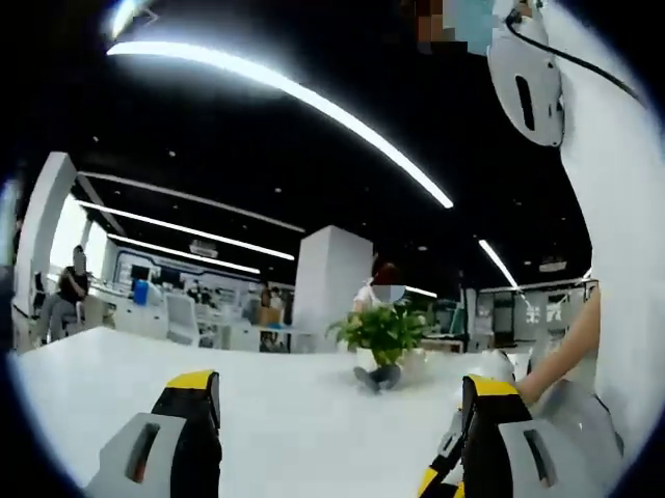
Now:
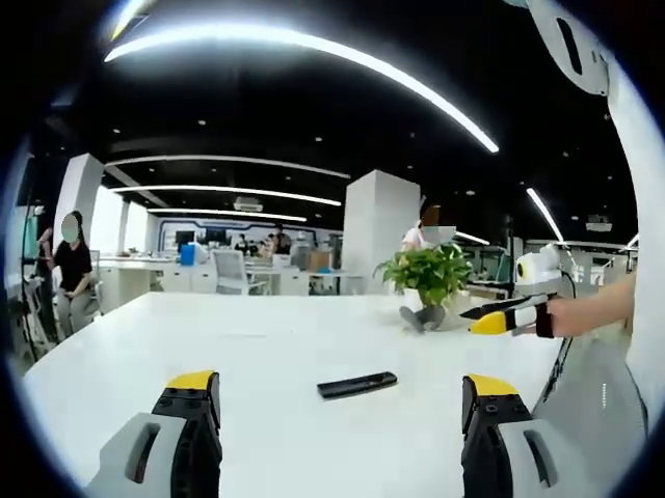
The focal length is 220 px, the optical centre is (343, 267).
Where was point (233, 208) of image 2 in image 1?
[189, 250]
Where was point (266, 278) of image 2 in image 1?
[217, 329]
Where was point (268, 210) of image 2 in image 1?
[223, 257]
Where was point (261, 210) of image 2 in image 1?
[216, 256]
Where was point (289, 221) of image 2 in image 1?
[242, 271]
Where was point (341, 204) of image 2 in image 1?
[294, 259]
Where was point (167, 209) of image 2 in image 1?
[126, 238]
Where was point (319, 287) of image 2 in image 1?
[270, 343]
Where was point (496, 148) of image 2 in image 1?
[450, 204]
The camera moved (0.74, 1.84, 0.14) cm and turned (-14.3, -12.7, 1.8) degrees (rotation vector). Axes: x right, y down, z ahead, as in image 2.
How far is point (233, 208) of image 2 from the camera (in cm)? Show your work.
In image 1: (189, 250)
Lens distortion: too large to triangulate
Estimated depth ≈ 446.6 cm
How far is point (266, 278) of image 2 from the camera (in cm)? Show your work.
In image 1: (217, 329)
Lens distortion: too large to triangulate
Estimated depth ≈ 275.7 cm
